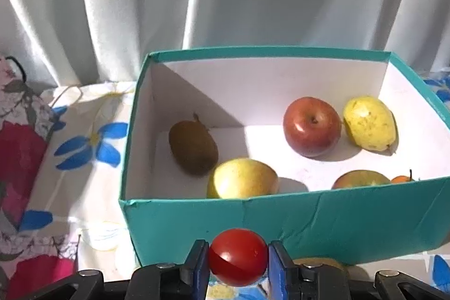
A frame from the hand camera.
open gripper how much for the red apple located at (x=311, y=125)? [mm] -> 64 millimeters.
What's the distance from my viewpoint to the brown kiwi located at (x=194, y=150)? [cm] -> 35.6 centimeters.
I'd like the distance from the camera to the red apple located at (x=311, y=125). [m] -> 0.366 meters.
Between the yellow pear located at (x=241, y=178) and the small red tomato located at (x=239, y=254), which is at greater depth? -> The yellow pear.
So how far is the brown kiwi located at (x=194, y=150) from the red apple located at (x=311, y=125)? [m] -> 0.126 meters.
